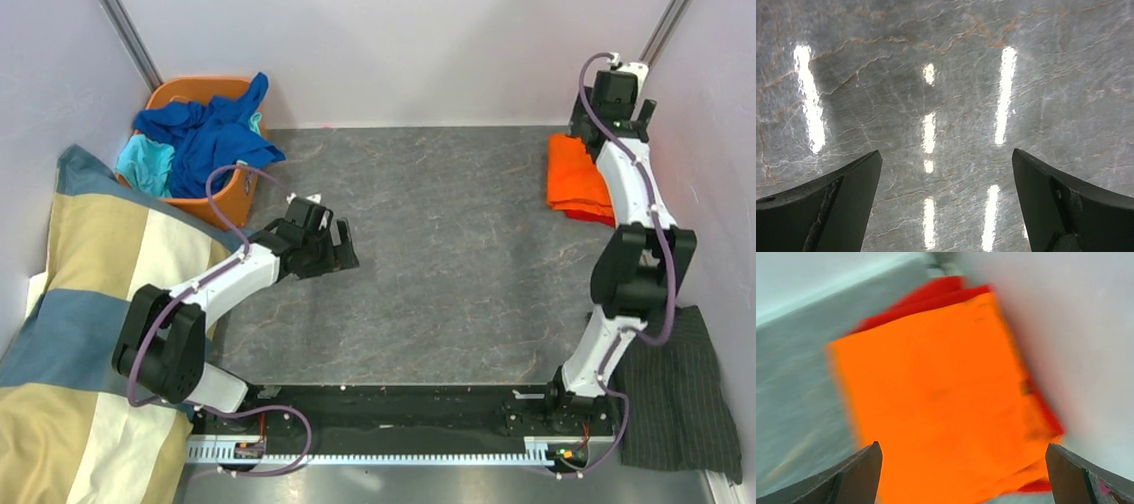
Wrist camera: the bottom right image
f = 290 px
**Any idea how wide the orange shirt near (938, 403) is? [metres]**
0.204m.

